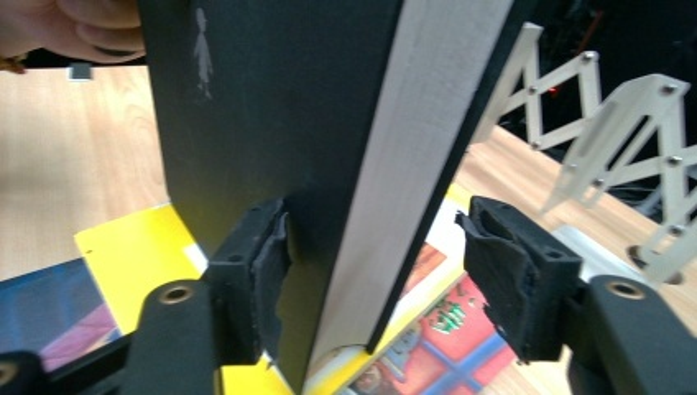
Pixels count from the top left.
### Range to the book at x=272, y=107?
approx. 8.9 centimeters

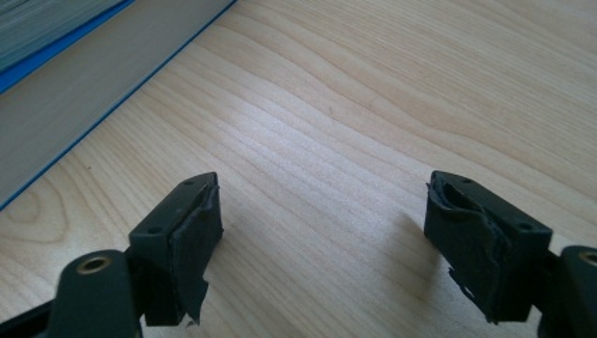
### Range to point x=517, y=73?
approx. 14.7 centimeters

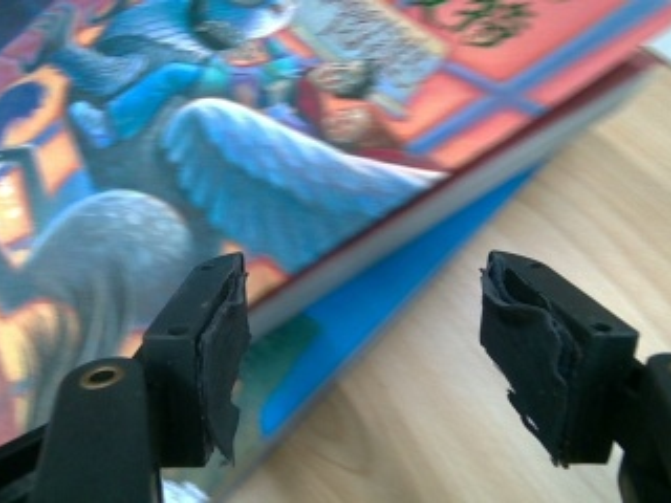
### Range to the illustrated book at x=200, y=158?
approx. 13.7 centimeters

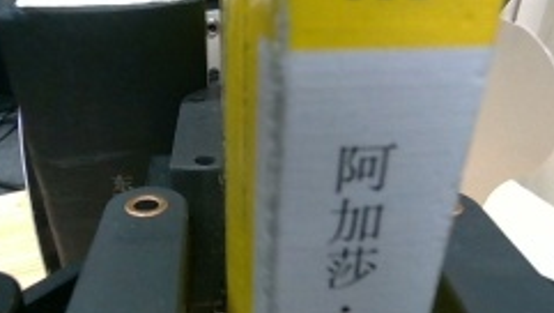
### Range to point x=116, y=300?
approx. 5.8 centimeters

